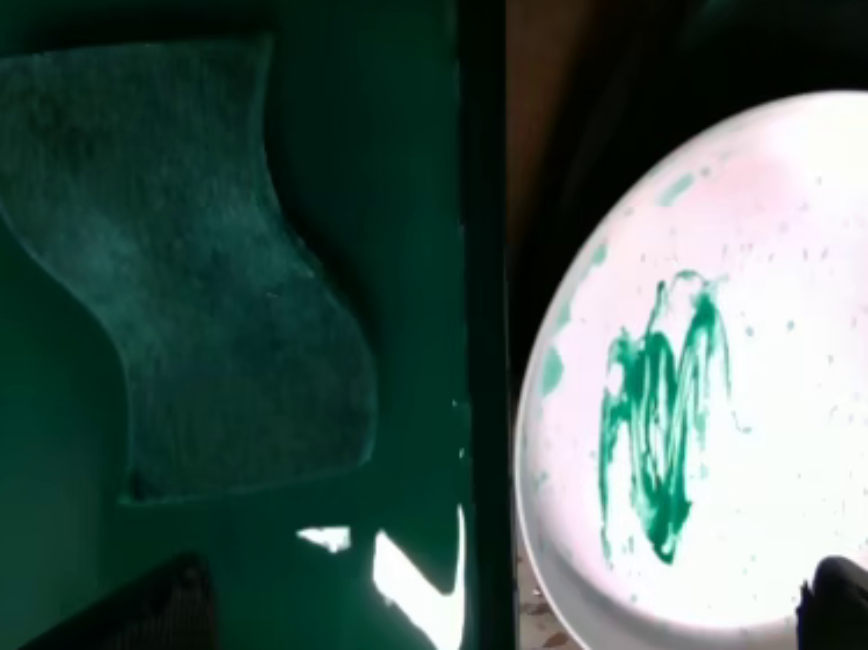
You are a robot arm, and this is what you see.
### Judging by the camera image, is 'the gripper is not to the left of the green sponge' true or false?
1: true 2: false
1: true

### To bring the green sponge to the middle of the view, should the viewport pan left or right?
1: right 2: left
2: left

